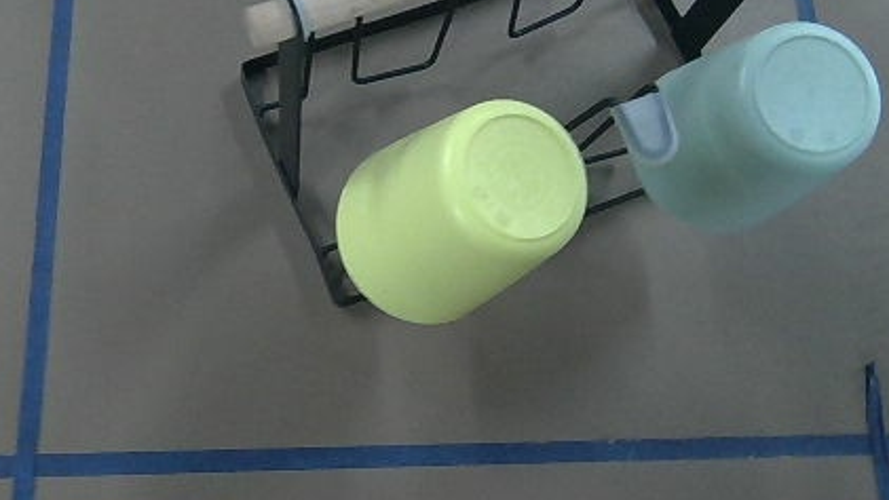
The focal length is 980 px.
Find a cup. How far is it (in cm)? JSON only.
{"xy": [452, 212], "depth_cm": 32.0}
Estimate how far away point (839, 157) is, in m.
0.357
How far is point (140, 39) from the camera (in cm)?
50.3
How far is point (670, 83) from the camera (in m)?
0.406
